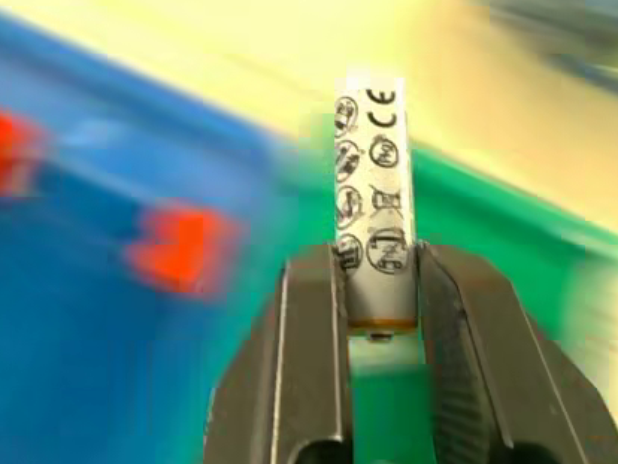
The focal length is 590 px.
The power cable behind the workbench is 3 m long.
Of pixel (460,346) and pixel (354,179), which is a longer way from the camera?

pixel (354,179)

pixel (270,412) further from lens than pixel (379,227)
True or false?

False

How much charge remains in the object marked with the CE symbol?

The remaining charge cannot be determined from the photo.

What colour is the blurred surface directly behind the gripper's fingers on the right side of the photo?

Green.

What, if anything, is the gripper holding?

The gripper is holding a small white battery printed with black symbols.

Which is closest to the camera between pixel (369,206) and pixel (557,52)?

pixel (369,206)

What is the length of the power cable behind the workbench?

3 m.

